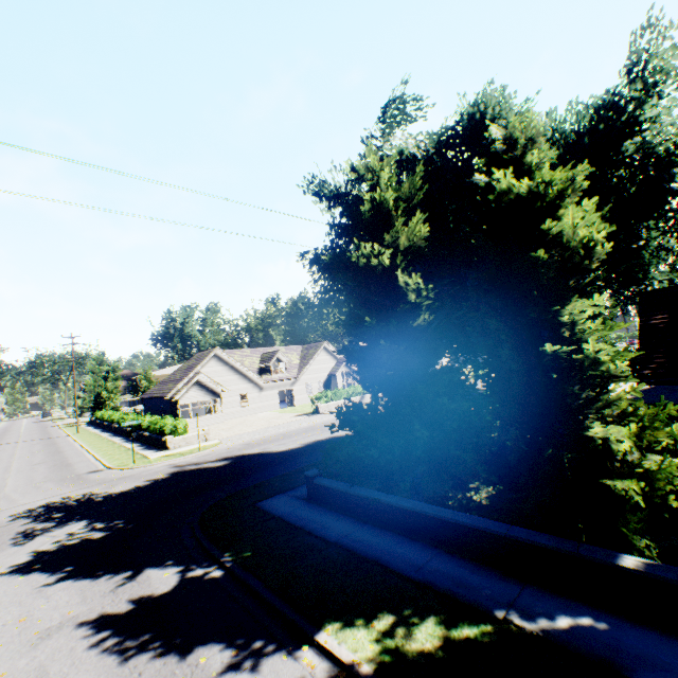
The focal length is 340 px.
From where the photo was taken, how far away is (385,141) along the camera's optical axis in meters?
13.6

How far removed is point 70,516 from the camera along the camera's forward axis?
12.7 meters

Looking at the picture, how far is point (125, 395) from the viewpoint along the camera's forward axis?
6825cm

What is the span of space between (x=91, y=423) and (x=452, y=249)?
59494mm

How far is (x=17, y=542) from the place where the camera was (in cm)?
1084

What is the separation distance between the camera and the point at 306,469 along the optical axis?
14.5m

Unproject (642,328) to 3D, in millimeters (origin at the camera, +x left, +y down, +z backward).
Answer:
(-8058, -267, -9000)

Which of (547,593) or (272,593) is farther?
(272,593)

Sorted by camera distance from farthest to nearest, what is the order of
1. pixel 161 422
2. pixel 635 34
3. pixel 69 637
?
pixel 161 422
pixel 635 34
pixel 69 637

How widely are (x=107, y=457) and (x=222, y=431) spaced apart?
26.6 ft

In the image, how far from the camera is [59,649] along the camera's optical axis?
6.00 metres

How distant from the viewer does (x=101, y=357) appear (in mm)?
77438

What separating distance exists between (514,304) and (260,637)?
7.75 m

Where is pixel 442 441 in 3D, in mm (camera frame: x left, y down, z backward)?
(-2878, 2848, -9445)

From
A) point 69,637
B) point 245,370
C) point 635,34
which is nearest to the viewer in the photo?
point 69,637

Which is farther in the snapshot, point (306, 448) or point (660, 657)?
point (306, 448)

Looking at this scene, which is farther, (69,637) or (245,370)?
(245,370)

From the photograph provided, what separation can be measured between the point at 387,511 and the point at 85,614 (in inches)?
266

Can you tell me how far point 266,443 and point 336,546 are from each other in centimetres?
1415

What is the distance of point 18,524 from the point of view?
12469 millimetres

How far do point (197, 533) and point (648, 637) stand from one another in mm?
9844

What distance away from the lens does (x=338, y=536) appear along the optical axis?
8547mm

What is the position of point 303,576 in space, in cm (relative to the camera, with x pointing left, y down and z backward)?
(74, 496, -707)
